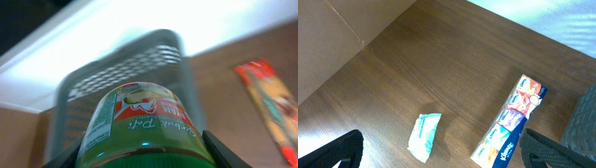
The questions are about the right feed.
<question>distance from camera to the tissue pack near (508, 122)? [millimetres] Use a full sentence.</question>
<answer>The z-distance from the camera to the tissue pack near (508, 122) is 370 mm.</answer>
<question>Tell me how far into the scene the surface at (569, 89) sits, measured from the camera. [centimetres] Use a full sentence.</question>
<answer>The camera sees the surface at (569, 89) at a depth of 45.3 cm.</answer>
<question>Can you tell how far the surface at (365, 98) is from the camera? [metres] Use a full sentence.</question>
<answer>From where the picture was taken, the surface at (365, 98) is about 0.492 m away.</answer>
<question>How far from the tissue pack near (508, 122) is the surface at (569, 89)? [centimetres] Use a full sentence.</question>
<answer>The surface at (569, 89) and the tissue pack near (508, 122) sit about 24.8 cm from each other.</answer>
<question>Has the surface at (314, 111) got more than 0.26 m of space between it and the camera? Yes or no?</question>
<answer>yes</answer>
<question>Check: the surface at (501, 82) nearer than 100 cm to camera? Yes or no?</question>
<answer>yes</answer>
